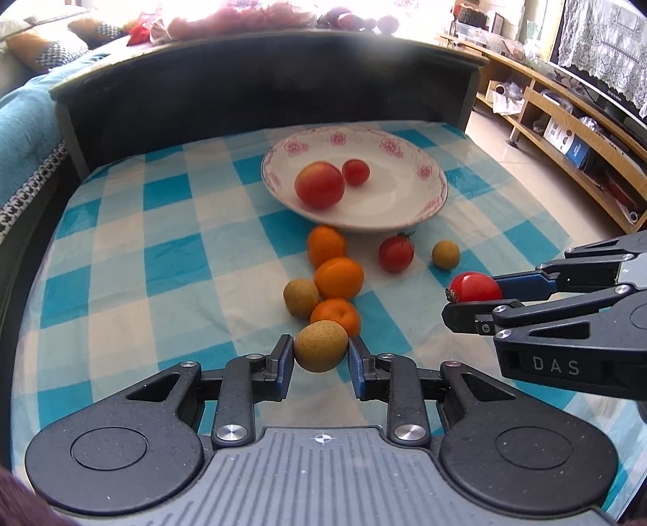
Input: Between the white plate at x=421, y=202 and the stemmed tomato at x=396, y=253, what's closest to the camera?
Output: stemmed tomato
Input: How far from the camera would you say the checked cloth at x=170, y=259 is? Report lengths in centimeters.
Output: 23.2
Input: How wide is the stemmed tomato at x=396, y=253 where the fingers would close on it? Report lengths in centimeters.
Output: 3.2
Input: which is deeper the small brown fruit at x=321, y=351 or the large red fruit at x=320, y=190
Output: large red fruit
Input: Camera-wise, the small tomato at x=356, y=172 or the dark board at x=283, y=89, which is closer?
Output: small tomato
